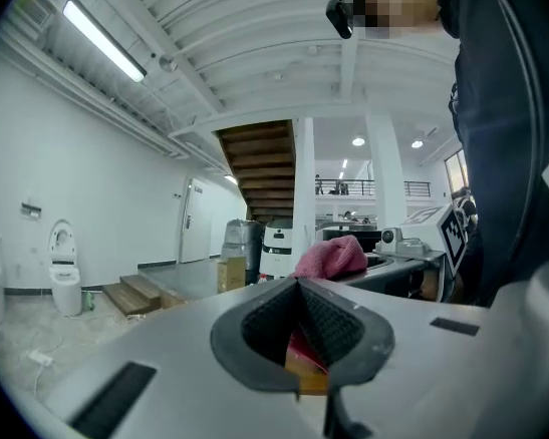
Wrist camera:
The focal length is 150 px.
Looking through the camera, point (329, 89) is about 1.37 m away.
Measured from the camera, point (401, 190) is 1.08 m away.
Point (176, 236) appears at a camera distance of 3.18 m.
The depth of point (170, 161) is 2.80 m.
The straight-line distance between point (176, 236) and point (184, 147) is 1.89 m.
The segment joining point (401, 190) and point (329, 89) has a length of 1.47 m.
